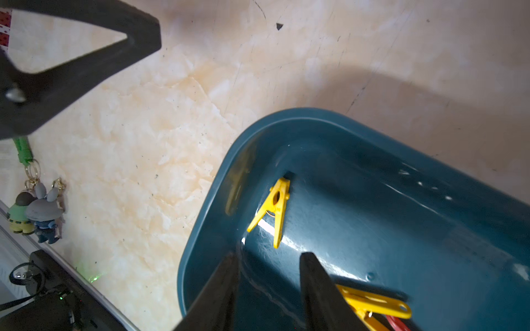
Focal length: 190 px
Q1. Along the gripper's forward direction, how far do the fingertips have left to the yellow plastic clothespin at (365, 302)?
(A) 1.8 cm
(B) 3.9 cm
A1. A

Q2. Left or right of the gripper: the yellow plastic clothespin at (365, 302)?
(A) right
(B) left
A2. A

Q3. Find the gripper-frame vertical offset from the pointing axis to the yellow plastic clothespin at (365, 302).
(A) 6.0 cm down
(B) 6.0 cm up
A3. A

